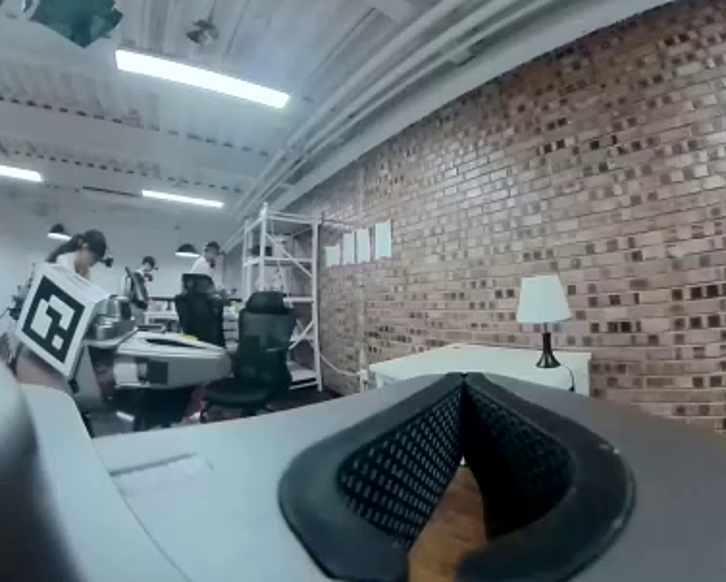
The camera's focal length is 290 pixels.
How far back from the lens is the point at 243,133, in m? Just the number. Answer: 3.60
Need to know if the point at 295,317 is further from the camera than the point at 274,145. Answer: Nope
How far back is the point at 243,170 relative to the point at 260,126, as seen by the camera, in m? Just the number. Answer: 0.76
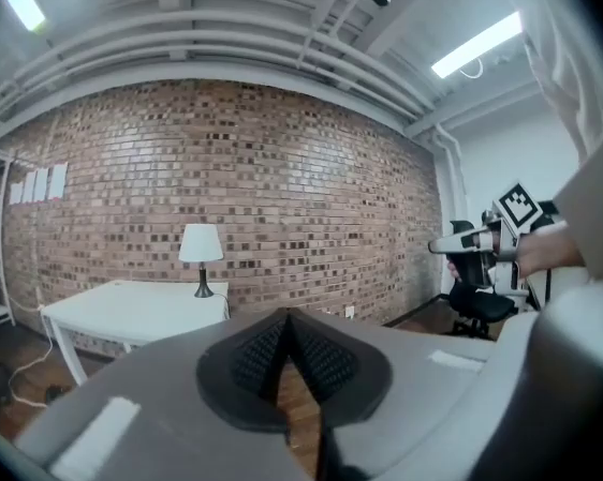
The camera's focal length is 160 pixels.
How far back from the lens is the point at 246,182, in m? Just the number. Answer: 1.04
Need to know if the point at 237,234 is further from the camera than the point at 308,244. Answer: Nope
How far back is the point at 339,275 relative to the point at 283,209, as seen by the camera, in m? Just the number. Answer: 0.21
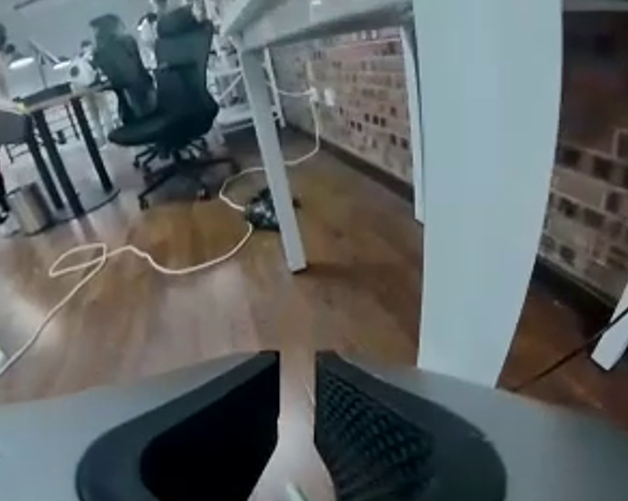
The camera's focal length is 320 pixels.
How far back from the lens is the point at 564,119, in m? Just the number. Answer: 0.57
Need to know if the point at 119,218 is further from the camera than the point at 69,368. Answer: Yep
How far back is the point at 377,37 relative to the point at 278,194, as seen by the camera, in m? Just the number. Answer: 0.15
